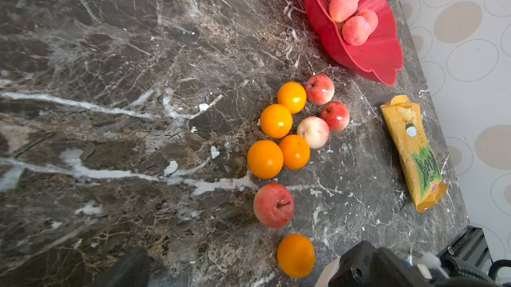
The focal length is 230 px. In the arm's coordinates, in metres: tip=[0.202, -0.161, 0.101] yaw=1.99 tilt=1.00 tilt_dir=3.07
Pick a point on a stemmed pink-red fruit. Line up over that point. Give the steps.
Stemmed pink-red fruit: at (273, 205)
Spot straight below the gripper: (183, 245)
Error right in the picture: about 0.062 m
Error up in the picture: about 0.027 m
Picture right, in the arm's axes = (cos(yaw), sin(yaw)) = (cos(1.99), sin(1.99)) = (-0.407, 0.913)
Picture up, in the arm's axes = (-sin(yaw), cos(yaw)) = (-0.913, -0.407)
Move = error right * picture right + error up * picture up = 0.062 * (-0.407, 0.913) + 0.027 * (-0.913, -0.407) = (-0.050, 0.046) m
New position = tip + move = (0.202, -0.161) + (-0.050, 0.046) = (0.152, -0.115) m
Length of the move = sqrt((-0.050)^2 + 0.046^2) = 0.068 m
Lined up before the move (within 0.02 m)? 0.068 >= 0.02, so no
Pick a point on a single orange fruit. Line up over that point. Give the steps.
Single orange fruit: at (295, 255)
Spot straight below the gripper: (183, 245)
Error right in the picture: about 0.089 m
Error up in the picture: about -0.010 m
Picture right, in the arm's axes = (cos(yaw), sin(yaw)) = (cos(1.99), sin(1.99)) = (-0.407, 0.913)
Picture up, in the arm's axes = (-sin(yaw), cos(yaw)) = (-0.913, -0.407)
Move = error right * picture right + error up * picture up = 0.089 * (-0.407, 0.913) + (-0.010) * (-0.913, -0.407) = (-0.027, 0.085) m
New position = tip + move = (0.202, -0.161) + (-0.027, 0.085) = (0.175, -0.076) m
Length of the move = sqrt((-0.027)^2 + 0.085^2) = 0.089 m
Lined up before the move (within 0.02 m)? 0.089 >= 0.02, so no
